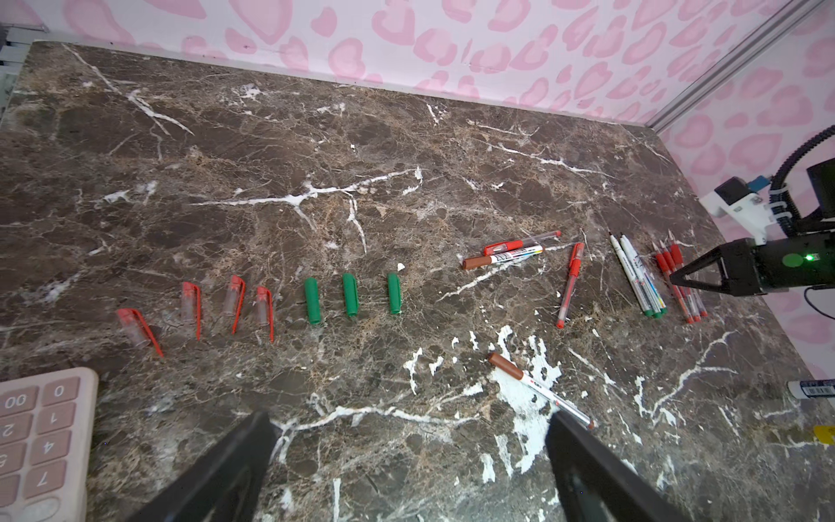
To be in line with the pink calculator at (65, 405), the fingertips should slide 23.6 cm to the left.
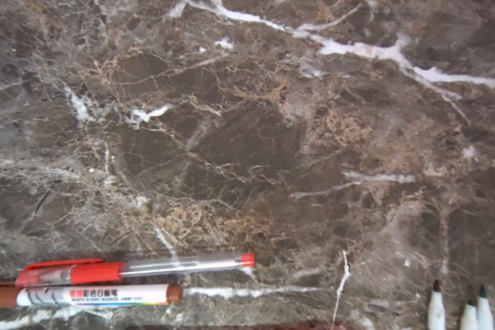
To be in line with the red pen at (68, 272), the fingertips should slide 11.2 cm to the left.
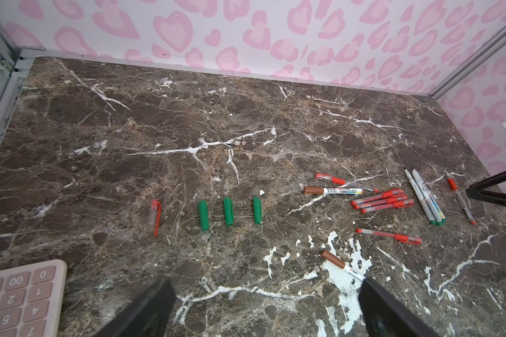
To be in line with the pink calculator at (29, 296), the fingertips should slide 24.7 cm to the left.
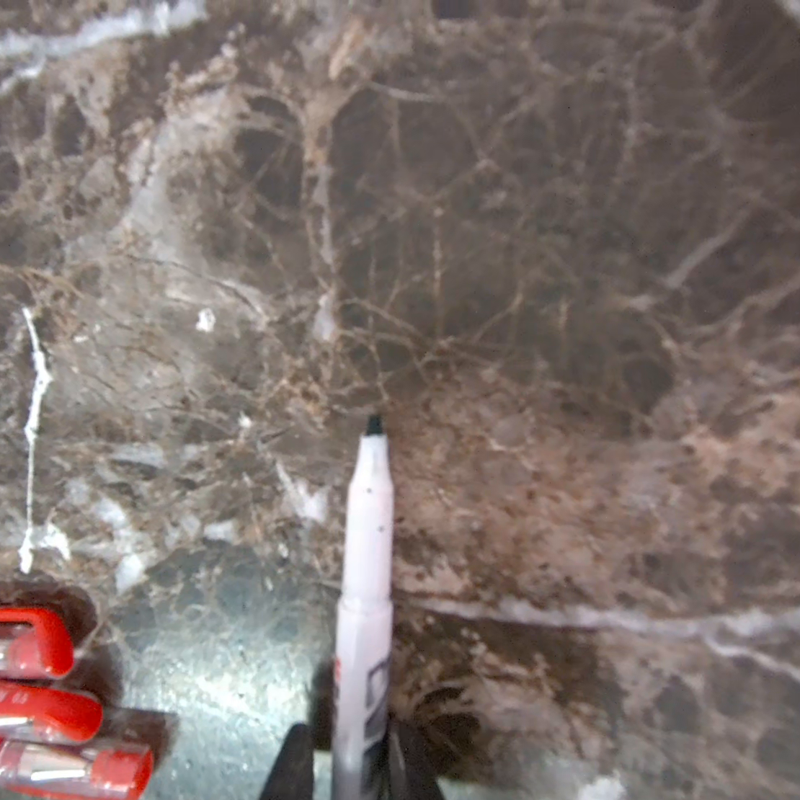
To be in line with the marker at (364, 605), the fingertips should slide 0.4 cm to the right.
